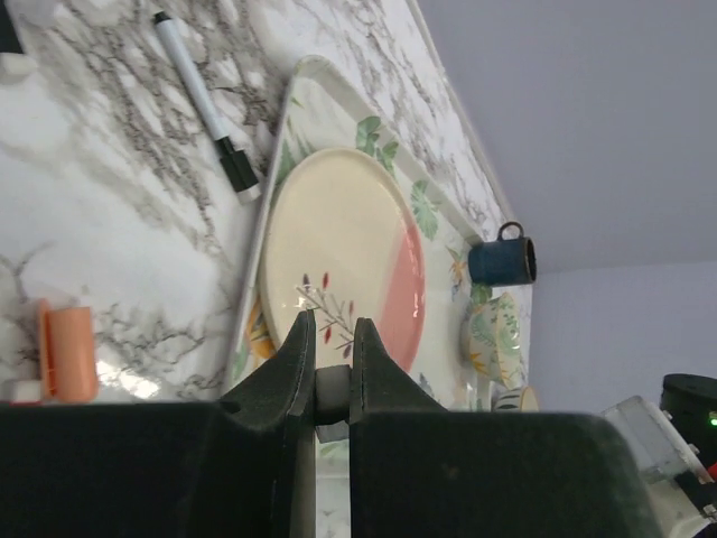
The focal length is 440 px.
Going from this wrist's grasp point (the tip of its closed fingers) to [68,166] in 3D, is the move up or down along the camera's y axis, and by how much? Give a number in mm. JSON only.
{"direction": "up", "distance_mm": 68}

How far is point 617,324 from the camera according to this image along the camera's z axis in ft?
2.829

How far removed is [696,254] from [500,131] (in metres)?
0.471

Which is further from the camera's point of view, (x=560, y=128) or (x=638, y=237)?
(x=638, y=237)

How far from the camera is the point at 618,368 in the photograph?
81.8 cm

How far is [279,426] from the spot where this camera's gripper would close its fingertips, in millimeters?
87

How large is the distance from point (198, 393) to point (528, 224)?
791 mm

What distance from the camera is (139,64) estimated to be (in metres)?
0.230

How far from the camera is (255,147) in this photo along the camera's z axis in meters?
0.295

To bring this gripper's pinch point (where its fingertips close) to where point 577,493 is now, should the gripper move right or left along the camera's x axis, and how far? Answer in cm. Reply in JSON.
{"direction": "right", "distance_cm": 2.1}

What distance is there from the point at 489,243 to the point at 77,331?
0.520m

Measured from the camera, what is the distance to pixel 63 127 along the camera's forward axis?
0.196 m

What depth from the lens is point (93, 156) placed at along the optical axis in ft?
0.678

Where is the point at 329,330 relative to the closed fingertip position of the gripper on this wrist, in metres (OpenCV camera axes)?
(-0.017, 0.022, 0.174)

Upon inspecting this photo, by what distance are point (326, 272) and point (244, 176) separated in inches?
3.70

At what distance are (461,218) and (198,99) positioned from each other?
0.385 metres

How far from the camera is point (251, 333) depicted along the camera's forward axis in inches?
10.74

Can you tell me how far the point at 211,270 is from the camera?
25.7 centimetres

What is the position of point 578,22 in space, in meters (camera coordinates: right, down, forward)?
(0.270, -0.312, 0.539)

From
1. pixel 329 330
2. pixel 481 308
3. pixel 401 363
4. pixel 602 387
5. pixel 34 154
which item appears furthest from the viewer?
pixel 602 387

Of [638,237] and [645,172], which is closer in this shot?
[645,172]

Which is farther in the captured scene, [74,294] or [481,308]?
[481,308]

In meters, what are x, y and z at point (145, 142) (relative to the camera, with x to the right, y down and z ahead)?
(-0.114, -0.069, 0.229)

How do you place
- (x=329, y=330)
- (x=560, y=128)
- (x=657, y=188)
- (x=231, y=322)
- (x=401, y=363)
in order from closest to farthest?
1. (x=231, y=322)
2. (x=329, y=330)
3. (x=401, y=363)
4. (x=560, y=128)
5. (x=657, y=188)

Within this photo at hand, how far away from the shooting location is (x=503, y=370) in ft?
1.882

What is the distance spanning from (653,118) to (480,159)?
24.6cm

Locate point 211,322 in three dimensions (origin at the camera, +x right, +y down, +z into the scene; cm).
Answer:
(-8.7, 2.8, 25.4)
